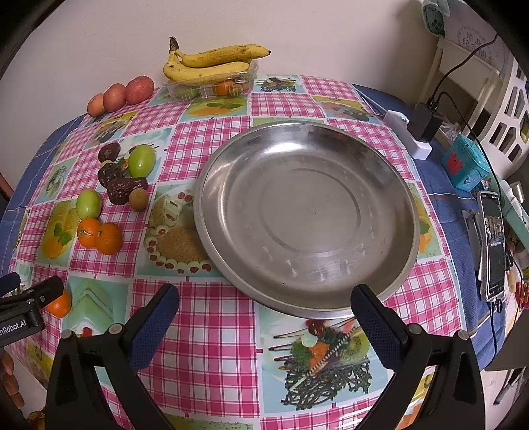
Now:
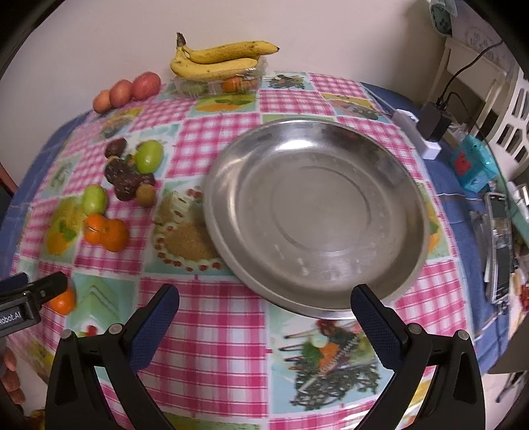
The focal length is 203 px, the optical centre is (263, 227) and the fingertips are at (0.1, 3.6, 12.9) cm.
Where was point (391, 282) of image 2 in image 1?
[381, 282]
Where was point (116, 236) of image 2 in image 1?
[110, 239]
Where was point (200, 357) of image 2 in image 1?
[192, 357]
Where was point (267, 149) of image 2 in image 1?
[257, 153]
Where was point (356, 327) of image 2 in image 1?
[346, 327]
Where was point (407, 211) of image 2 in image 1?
[397, 211]
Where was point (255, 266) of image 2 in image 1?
[244, 267]
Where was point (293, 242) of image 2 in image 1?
[282, 244]
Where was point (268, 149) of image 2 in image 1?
[257, 153]
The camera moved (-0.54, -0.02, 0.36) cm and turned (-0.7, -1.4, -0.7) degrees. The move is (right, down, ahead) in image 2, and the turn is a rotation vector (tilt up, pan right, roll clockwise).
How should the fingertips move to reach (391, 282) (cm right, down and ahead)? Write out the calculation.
Match in image 1: (381, 282)
Lens distortion: too large to triangulate
Depth ≈ 15.1 cm
Right of the camera ≈ 11.5 cm
Down from the camera ≈ 4.9 cm
From the fingertips = (right, down, depth) - fingertips = (11.5, 4.9, 15.1) - (0.1, 3.6, 12.9) = (11.4, 1.3, 2.2) cm
Between the fingers? no
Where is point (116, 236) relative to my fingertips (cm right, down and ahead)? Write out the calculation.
Match in image 1: (110, 239)
Lens distortion: too large to triangulate
Depth ≈ 16.8 cm
Right of the camera ≈ -14.9 cm
Down from the camera ≈ 0.9 cm
From the fingertips = (right, down, depth) - fingertips = (-14.9, 0.9, 16.8) - (0.1, 3.6, 12.9) = (-15.0, -2.7, 3.9) cm
Between the fingers? no
